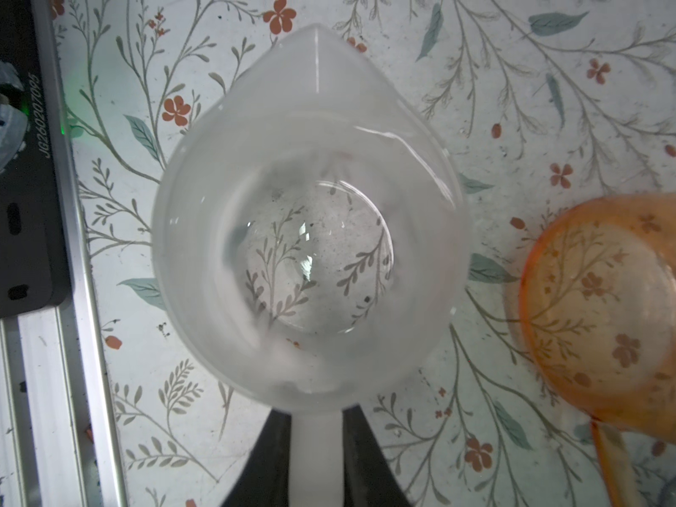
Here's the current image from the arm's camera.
1. If objects were handed over in order from the top of the image to the bottom, which of the upright frosted jug at (307,220) or the orange server at (611,307) would be handed over first?
The upright frosted jug.
2. Hauling the orange server at (611,307) over to the upright frosted jug at (307,220), which side of the orange server at (611,307) is the trailing side, right or left?
Right.
3. Slicing the image top to bottom at a point between the orange server at (611,307) and the upright frosted jug at (307,220), would the upright frosted jug at (307,220) be in the left or right half?
Left.
